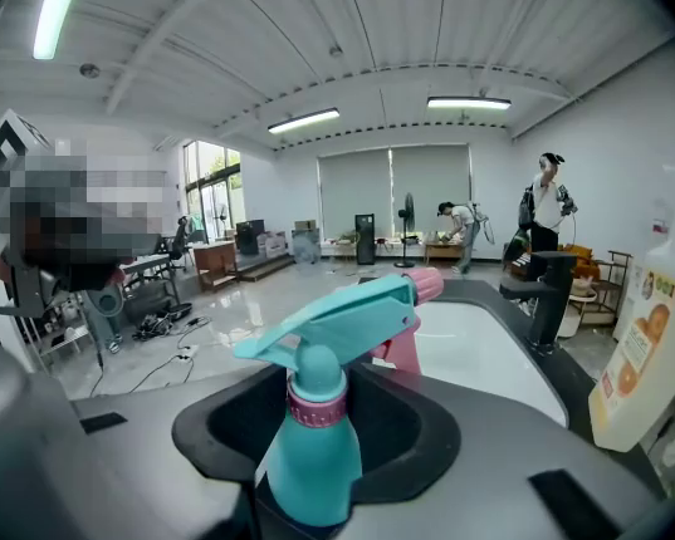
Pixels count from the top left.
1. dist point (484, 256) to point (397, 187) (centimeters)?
Just about 241.0 cm.
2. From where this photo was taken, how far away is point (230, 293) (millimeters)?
The camera is 2661 mm from point (230, 293).
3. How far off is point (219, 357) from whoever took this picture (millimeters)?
Its depth is about 1327 mm.
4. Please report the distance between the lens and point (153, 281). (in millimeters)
That's 1968 mm.
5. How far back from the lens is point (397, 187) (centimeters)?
Roughly 387.6 cm from the viewpoint.
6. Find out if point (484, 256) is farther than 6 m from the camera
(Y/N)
N.
